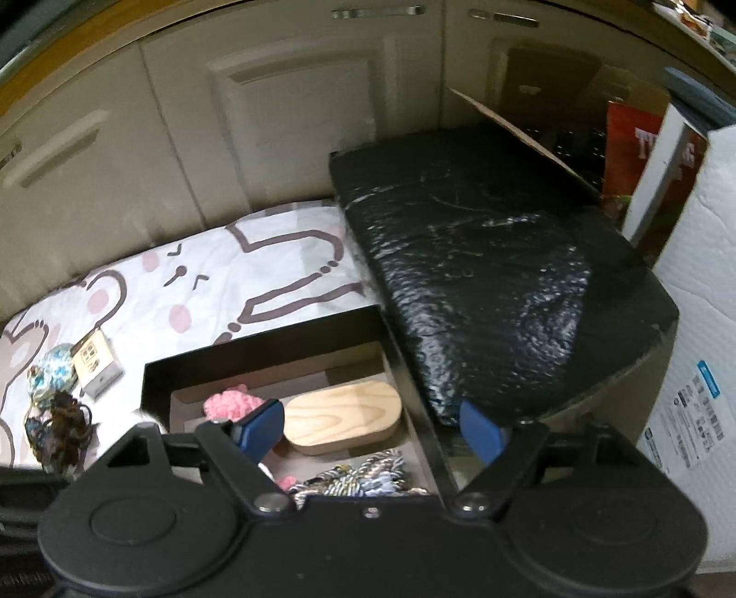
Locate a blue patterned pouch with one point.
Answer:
[50, 370]

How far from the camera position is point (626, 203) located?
29.3cm

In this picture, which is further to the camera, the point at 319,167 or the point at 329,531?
the point at 319,167

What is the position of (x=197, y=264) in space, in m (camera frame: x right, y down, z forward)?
(-0.224, -0.060, 0.388)

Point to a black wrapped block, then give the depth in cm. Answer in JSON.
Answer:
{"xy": [483, 275], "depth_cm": 24.6}

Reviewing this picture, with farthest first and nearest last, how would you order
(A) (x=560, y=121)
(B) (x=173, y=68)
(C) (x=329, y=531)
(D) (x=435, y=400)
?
(A) (x=560, y=121) > (B) (x=173, y=68) > (D) (x=435, y=400) > (C) (x=329, y=531)

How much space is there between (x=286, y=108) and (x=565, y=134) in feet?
1.35

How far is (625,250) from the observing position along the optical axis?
25.1 cm

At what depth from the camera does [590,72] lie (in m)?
0.35

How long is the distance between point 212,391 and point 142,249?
312mm

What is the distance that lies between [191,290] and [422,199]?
11.06 inches

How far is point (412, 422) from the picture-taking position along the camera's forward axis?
0.755 ft

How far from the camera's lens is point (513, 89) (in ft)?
1.24

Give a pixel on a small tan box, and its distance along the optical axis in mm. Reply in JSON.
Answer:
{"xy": [94, 363], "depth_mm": 276}

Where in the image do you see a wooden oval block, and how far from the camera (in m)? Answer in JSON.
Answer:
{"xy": [342, 416], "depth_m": 0.243}

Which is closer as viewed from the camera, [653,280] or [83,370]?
[653,280]

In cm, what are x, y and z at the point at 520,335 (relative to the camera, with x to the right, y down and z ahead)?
(10.0, 1.6, 21.7)

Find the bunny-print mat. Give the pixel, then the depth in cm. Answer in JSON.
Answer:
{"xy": [275, 272], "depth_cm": 37.4}

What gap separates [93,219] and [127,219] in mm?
60

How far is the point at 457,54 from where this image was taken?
329mm

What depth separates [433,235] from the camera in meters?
0.28

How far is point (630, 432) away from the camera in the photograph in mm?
273

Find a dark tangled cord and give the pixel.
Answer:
(66, 428)
